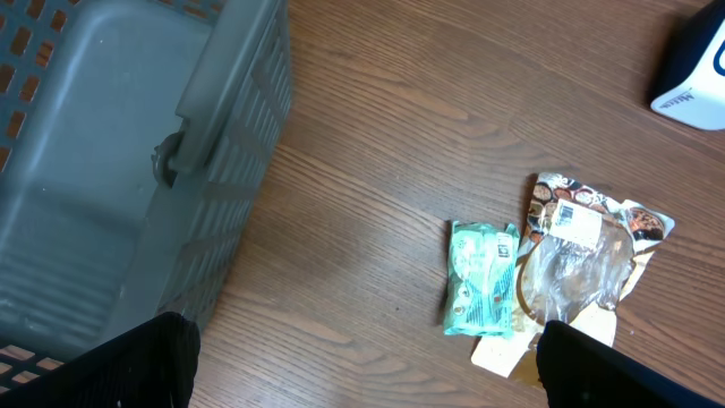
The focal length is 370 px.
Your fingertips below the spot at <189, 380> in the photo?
no
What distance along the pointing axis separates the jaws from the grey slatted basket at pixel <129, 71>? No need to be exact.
34 centimeters
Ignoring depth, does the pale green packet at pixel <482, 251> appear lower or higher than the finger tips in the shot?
higher
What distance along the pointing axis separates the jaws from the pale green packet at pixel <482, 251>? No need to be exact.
26 centimeters
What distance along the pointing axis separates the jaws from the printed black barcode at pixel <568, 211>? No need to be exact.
29 centimeters
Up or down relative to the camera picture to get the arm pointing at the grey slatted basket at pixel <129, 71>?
up
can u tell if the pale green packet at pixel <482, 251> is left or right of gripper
right
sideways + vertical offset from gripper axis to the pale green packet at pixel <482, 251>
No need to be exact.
12 centimeters to the right, then 14 centimeters down
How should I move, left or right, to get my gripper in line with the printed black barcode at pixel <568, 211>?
right
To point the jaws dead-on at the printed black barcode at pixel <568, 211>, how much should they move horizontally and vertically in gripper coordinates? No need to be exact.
23 centimeters to the right, then 11 centimeters down
